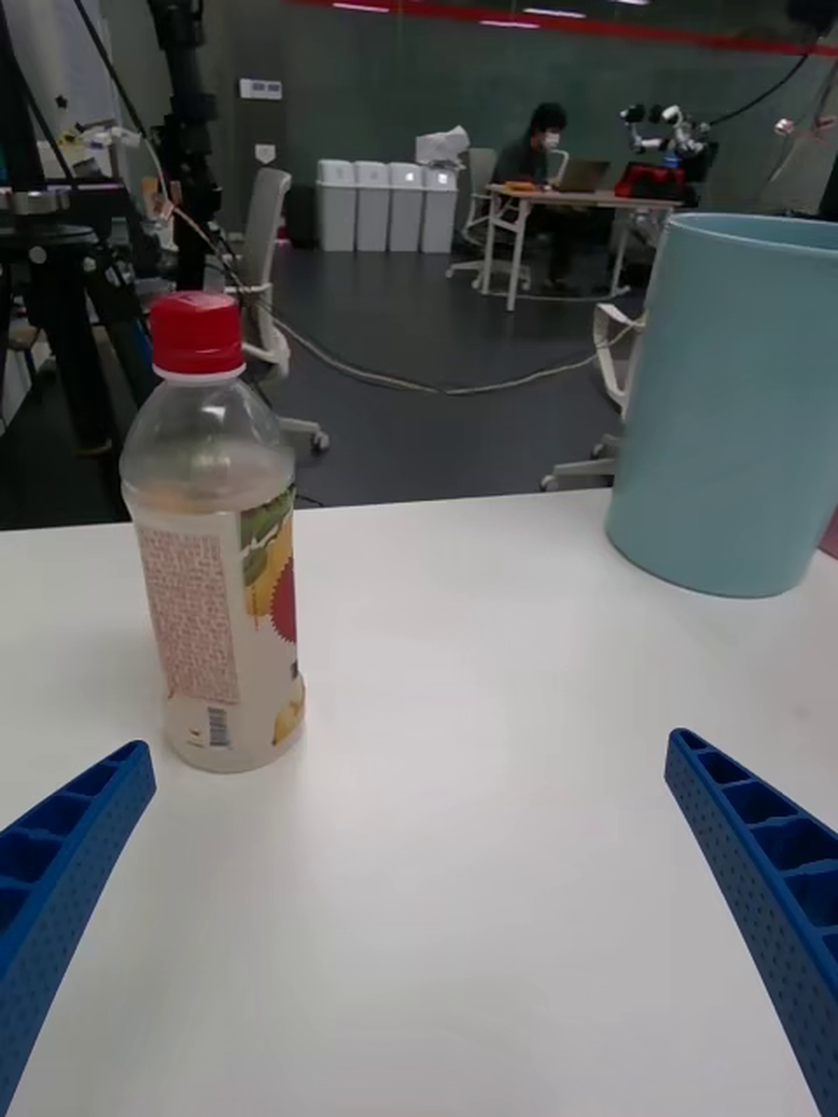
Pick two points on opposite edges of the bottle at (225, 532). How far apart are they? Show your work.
Actual size ~ 6.0 cm
Edge pixels: (137, 536), (292, 529)
Size in pixels = sqrt((292 - 137)**2 + (536 - 529)**2) = 155 px
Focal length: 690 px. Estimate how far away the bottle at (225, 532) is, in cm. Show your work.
Depth = focal length * actual size / size in pixels = 690 * 6.0 / 155 = 26.7 cm
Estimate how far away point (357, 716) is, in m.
0.356
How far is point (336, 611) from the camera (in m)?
0.432
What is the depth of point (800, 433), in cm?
40.0
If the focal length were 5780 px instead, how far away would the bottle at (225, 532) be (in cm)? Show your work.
Depth = focal length * actual size / size in pixels = 5780 * 6.0 / 155 = 223.7 cm
